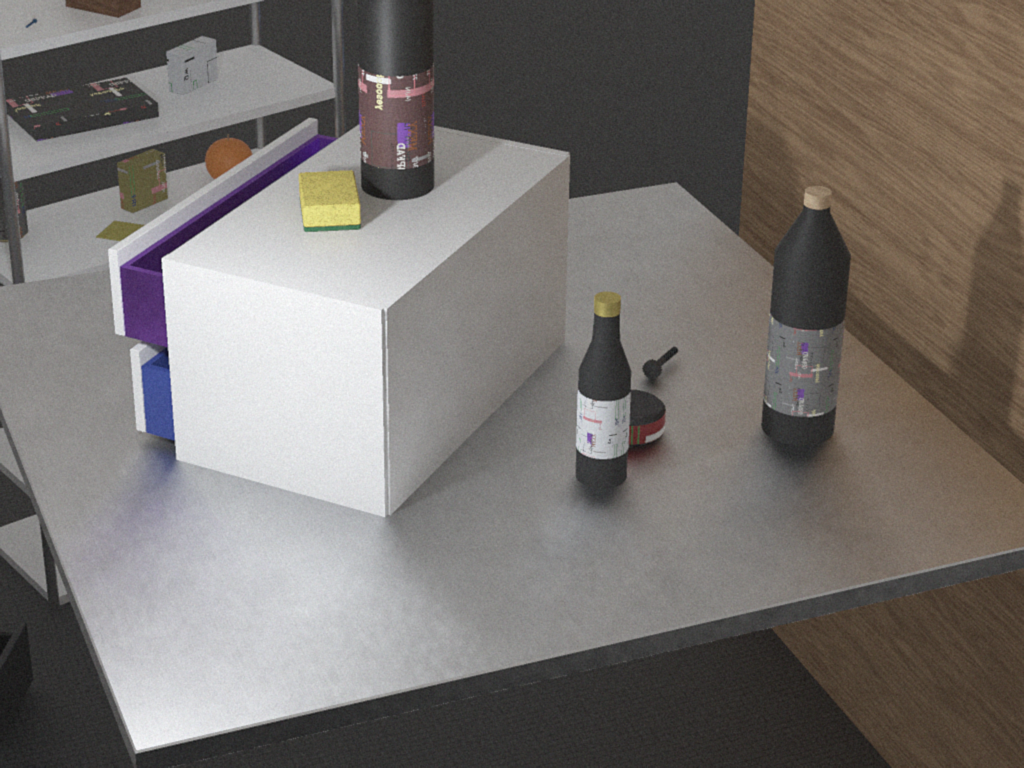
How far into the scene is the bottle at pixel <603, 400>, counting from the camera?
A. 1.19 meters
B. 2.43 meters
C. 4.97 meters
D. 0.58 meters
B.

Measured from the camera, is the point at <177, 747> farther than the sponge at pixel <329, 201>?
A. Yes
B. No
B.

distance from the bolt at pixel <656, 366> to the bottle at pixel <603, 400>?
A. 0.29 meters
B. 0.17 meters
A.

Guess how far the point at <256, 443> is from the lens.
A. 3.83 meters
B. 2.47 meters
B.

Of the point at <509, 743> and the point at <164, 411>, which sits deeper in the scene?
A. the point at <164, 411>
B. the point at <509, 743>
B.

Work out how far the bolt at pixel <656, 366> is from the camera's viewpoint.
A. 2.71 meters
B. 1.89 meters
A.

